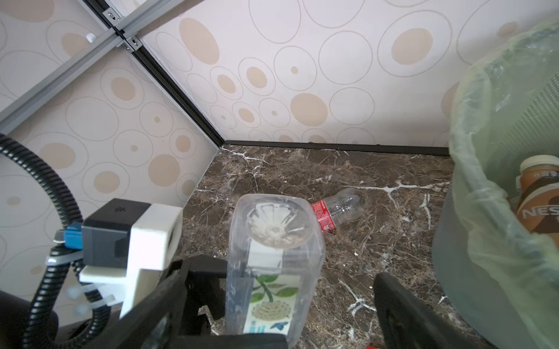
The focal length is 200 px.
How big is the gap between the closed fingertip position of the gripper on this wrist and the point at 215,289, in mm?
127

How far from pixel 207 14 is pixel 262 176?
0.391m

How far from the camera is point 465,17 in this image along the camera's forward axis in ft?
0.910

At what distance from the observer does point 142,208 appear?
124 mm

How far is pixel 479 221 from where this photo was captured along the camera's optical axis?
125mm

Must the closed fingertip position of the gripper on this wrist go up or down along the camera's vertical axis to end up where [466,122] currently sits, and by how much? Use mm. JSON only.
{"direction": "up", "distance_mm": 85}

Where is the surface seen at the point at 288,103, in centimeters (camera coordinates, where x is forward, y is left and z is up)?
(53.9, -2.7, 17.8)

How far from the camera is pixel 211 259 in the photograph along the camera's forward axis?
0.193m

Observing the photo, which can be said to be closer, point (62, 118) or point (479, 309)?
point (479, 309)

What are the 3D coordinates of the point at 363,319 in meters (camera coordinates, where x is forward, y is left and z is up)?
(0.329, -0.142, -0.232)

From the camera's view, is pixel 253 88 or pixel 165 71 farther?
pixel 165 71

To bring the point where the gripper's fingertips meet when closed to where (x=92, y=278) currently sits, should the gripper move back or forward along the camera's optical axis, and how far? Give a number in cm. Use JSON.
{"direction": "forward", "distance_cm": 2.1}

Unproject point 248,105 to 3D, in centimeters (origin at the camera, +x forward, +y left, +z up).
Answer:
(60.5, 9.5, 19.4)

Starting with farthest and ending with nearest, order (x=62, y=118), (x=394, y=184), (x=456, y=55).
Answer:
(x=62, y=118)
(x=394, y=184)
(x=456, y=55)

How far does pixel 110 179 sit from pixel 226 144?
15.31 inches

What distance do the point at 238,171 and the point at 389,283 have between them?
0.612 meters

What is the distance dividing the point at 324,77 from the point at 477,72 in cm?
30.8

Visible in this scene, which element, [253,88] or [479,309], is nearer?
[479,309]

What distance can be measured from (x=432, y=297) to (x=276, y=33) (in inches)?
20.57

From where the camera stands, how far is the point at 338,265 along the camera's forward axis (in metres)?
0.389

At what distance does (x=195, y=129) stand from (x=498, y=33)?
795 mm

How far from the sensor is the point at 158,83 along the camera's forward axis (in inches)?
24.50

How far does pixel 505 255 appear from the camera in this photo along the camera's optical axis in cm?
10.8

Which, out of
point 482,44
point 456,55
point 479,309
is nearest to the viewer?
point 479,309

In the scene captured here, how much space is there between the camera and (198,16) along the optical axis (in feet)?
1.400

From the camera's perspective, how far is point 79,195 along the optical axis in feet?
1.634

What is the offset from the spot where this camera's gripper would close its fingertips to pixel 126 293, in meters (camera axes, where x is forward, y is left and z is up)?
(0.024, 0.092, -0.019)
